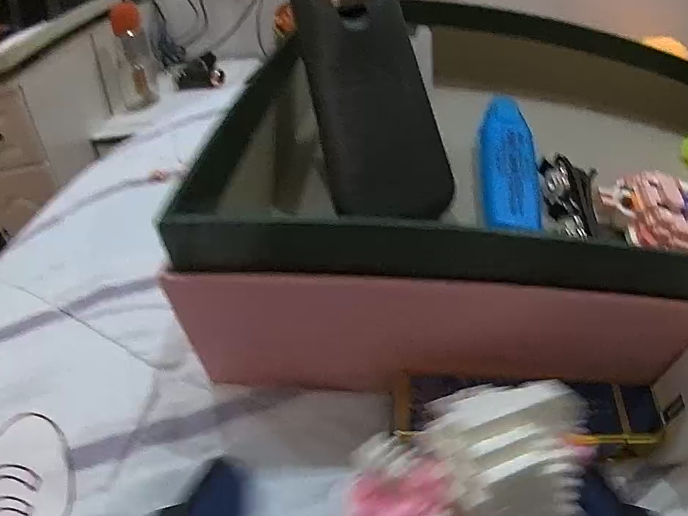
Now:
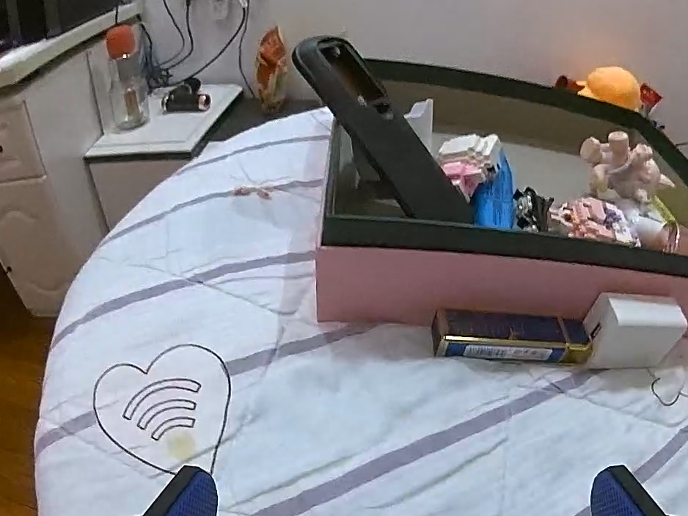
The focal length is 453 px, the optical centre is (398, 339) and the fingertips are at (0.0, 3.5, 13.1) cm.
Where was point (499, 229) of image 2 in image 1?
[510, 228]
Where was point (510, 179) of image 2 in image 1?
[531, 143]
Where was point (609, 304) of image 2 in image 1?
out of view
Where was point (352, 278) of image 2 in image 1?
[235, 321]
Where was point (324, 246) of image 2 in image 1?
[172, 274]
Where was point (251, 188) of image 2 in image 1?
[172, 171]
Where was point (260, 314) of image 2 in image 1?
[129, 368]
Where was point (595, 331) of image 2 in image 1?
[673, 409]
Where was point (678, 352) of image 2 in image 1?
out of view
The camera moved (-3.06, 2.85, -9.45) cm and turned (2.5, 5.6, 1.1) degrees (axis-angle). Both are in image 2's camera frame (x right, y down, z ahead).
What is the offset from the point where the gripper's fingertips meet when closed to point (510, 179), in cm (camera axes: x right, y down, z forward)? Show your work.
Same point in image 1: (531, 143)
Lens distortion: too large to triangulate
Estimated depth ≈ 29.9 cm
Right of the camera ≈ 7.9 cm
Down from the camera ≈ -11.3 cm
Offset = (right, down, depth) - fingertips = (7.9, -11.3, 29.9) - (0.0, 3.5, 13.1) = (7.9, -14.8, 16.8) cm
Is that point where the fingertips would close? no
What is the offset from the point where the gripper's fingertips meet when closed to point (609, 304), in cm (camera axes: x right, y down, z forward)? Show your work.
Same point in image 1: out of view, so can't triangulate
Estimated depth ≈ 20.1 cm
Right of the camera ≈ 10.1 cm
Down from the camera ≈ -1.7 cm
Offset = (right, down, depth) - fingertips = (10.1, -1.7, 20.1) - (0.0, 3.5, 13.1) = (10.1, -5.2, 7.0) cm
Is that point where the fingertips would close? no
